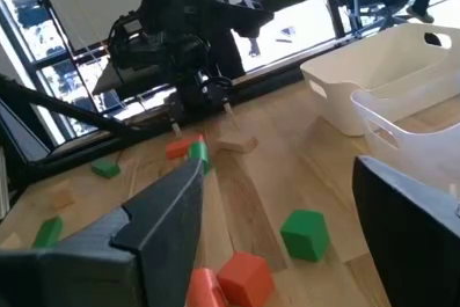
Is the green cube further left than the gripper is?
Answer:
no
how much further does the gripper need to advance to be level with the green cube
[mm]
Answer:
165mm
